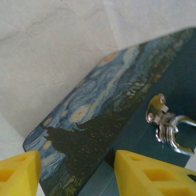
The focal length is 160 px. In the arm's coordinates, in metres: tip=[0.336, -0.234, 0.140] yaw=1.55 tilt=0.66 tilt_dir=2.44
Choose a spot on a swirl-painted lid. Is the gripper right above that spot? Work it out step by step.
Swirl-painted lid: at (87, 118)
Spot straight below the gripper: (70, 154)
Offset right in the image ≈ 0.022 m
Offset up in the image ≈ 0.020 m
Image right, in the arm's axes = (cos(yaw), sin(yaw)) = (cos(1.55), sin(1.55)) = (0.021, 1.000)
Image up, in the arm's axes = (-sin(yaw), cos(yaw)) = (-1.000, 0.021)
Move = offset right * image right + offset up * image up = 0.022 * (0.021, 1.000) + 0.020 * (-1.000, 0.021) = (-0.020, 0.022) m
Goal = tip + move = (0.336, -0.234) + (-0.020, 0.022) = (0.316, -0.212) m
Distance to move = sqrt((-0.020)^2 + 0.022^2) = 0.030 m
Lined up (within 0.02 m)? 0.030 >= 0.02, so no
